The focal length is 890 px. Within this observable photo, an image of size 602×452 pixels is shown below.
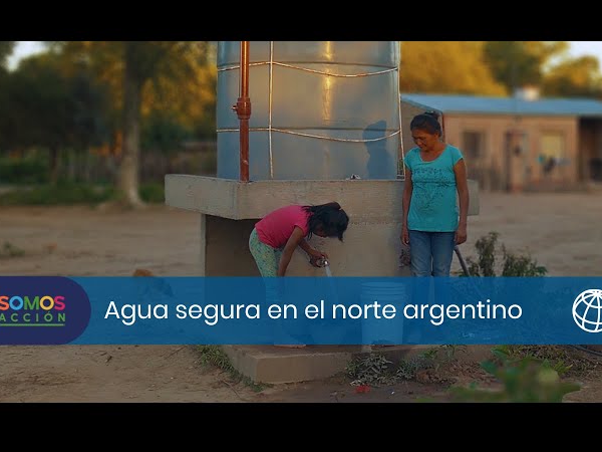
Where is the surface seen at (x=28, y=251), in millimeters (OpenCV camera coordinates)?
(-4231, 397, 13792)

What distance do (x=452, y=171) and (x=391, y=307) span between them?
1.07 metres

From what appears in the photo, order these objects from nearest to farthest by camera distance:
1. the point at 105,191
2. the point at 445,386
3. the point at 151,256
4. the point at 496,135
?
the point at 445,386, the point at 151,256, the point at 105,191, the point at 496,135

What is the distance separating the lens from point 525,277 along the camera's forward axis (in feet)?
24.7

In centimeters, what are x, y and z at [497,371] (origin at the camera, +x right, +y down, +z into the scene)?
(95, 70, 431)

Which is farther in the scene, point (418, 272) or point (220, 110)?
point (220, 110)

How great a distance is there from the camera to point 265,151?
23.6ft

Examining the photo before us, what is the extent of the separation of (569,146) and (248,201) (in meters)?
26.6

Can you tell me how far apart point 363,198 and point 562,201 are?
734 inches

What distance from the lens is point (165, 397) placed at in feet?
19.4

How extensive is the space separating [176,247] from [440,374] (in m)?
8.83

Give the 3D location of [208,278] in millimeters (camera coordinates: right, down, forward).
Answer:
(-782, 444, 7484)

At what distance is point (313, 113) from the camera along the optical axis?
714cm

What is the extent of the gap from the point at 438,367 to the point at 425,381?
0.19m

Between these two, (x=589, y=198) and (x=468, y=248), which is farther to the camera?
(x=589, y=198)

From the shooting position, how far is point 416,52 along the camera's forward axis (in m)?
44.8

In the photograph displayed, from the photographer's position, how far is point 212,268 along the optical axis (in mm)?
7499

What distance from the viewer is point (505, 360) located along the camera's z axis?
5254 millimetres

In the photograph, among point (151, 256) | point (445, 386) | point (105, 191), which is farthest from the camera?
point (105, 191)

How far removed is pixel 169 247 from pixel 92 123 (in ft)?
47.7

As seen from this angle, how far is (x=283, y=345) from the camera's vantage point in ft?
20.9

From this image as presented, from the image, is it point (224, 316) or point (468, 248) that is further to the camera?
point (468, 248)

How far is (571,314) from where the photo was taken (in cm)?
693
